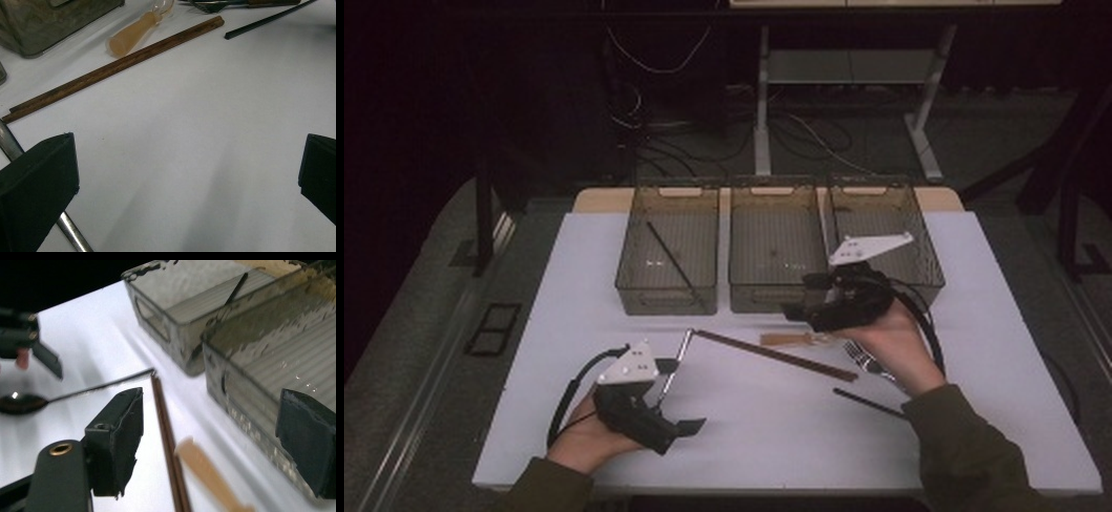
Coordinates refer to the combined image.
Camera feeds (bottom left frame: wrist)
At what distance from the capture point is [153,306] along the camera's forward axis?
0.802ft

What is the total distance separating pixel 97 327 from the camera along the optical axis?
1.227ft

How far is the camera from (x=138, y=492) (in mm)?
197

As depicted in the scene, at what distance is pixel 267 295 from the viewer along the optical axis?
0.237 meters

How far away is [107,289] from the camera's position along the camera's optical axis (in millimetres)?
452

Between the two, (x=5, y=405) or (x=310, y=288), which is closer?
(x=310, y=288)

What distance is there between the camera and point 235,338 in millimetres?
229

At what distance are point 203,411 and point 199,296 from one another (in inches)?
8.92

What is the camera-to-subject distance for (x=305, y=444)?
0.077m

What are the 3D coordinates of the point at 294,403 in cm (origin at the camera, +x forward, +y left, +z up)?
(8.2, -4.8, -0.7)

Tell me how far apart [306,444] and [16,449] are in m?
0.277

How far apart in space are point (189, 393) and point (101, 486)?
188 millimetres

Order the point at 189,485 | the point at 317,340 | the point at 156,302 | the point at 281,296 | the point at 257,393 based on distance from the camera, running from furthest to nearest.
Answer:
1. the point at 156,302
2. the point at 317,340
3. the point at 281,296
4. the point at 189,485
5. the point at 257,393

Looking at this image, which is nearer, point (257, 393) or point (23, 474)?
point (257, 393)

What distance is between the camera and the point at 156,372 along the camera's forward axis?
285 millimetres

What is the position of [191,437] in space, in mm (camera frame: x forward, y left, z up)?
(219, -23, -50)

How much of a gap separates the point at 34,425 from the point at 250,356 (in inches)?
10.19
